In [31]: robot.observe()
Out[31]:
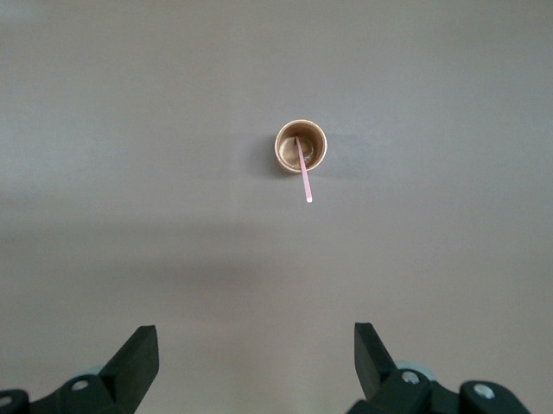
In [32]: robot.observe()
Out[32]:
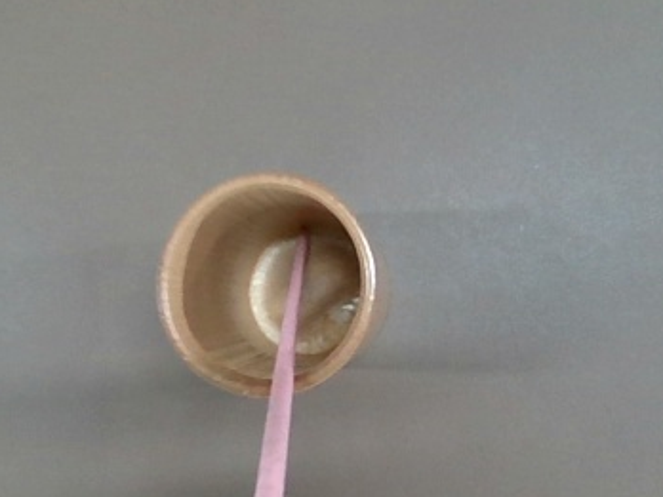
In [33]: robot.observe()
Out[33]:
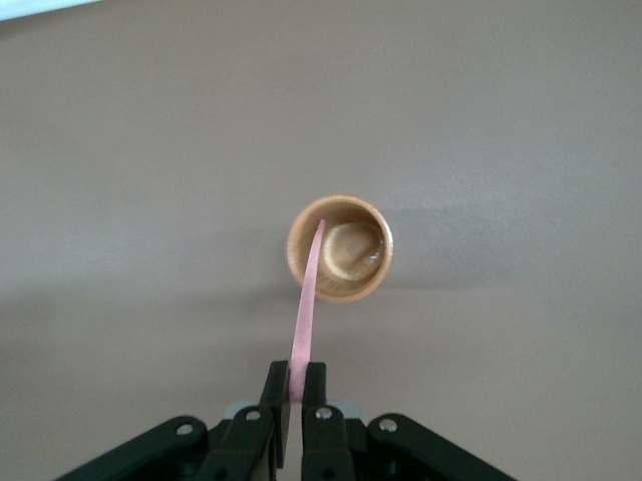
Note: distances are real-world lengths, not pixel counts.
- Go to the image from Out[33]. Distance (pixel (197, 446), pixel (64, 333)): 0.480 m
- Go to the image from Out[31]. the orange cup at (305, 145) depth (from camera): 0.632 m
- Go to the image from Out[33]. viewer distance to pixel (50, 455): 0.484 m
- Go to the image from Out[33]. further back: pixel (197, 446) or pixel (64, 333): Pixel (64, 333)
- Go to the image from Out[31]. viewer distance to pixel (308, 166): 0.583 m
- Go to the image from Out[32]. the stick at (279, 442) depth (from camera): 0.239 m
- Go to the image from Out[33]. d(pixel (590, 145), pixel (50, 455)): 0.714 m
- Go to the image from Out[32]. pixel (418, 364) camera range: 0.386 m
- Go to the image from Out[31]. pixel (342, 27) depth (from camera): 0.619 m
